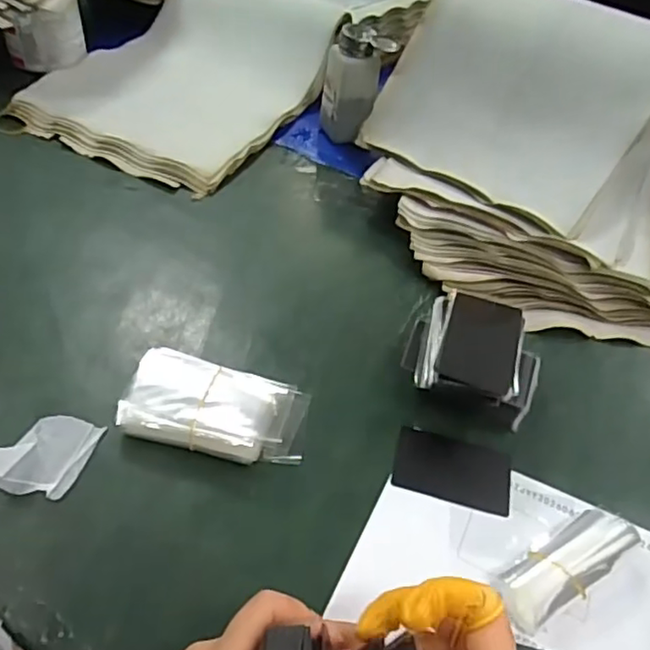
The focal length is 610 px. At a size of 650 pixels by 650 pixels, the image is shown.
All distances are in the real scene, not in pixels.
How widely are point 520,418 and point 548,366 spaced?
2.75 inches

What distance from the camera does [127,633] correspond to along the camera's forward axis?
0.347 m

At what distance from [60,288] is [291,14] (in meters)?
0.560

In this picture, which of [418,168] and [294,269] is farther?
[418,168]

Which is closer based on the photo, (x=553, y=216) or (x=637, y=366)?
(x=637, y=366)

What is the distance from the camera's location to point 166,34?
864mm

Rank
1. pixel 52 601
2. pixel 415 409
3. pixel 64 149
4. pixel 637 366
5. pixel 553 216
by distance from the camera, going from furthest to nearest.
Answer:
pixel 64 149, pixel 553 216, pixel 637 366, pixel 415 409, pixel 52 601

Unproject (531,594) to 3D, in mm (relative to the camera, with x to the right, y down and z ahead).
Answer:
(126, 164, 371)

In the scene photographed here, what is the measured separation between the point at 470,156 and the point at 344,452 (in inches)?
14.11

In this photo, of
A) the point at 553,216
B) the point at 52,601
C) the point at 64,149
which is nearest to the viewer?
the point at 52,601

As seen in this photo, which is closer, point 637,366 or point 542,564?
point 542,564

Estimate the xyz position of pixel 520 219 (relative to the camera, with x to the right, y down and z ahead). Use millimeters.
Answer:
(192, -103, 598)

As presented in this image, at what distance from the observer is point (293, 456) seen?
42.9cm

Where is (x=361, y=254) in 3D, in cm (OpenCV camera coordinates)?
(3.6, -6.9, 59.7)

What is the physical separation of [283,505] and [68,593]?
13.8 cm

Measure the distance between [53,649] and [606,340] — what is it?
486 mm

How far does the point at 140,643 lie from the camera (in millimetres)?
345

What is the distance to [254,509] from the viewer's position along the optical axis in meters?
0.404

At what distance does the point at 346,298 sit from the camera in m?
0.545

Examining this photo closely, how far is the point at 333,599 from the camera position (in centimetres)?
37.2

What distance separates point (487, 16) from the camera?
627 mm

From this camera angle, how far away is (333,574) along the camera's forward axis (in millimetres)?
385

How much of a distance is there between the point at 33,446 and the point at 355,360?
24.3 cm
